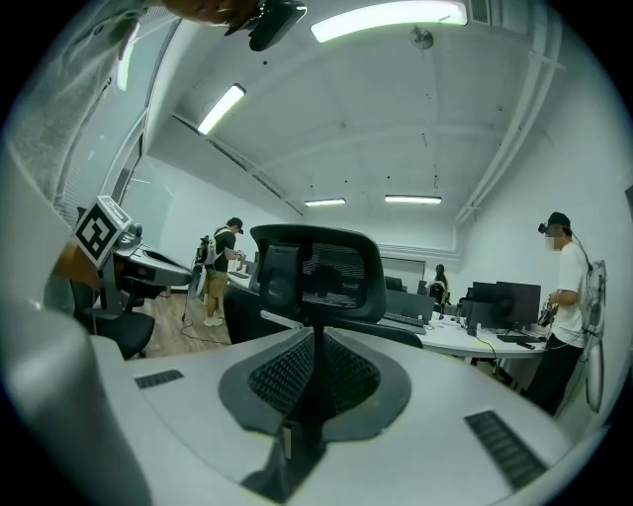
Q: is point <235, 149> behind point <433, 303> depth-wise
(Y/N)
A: Y
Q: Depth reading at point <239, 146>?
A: 2.94 metres
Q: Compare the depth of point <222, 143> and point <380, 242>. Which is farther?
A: point <380, 242>
